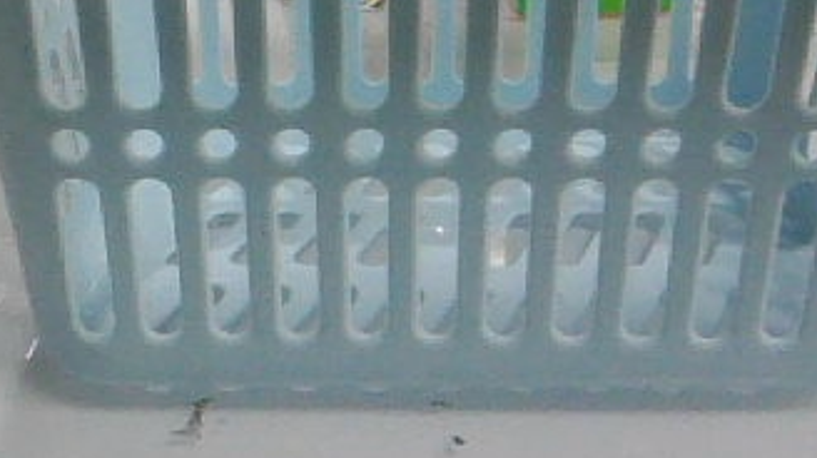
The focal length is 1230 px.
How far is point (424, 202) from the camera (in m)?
0.323
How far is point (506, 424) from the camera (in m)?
0.354
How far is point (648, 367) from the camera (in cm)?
34.5
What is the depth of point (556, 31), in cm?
29.8
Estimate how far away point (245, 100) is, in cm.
31.0
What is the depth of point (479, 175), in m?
0.317
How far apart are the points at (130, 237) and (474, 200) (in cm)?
9.2
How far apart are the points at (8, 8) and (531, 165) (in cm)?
13.7
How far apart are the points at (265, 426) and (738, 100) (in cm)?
16.2
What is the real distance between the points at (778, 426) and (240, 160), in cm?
17.3
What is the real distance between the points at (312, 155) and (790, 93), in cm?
12.2
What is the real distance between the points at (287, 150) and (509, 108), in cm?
5.8
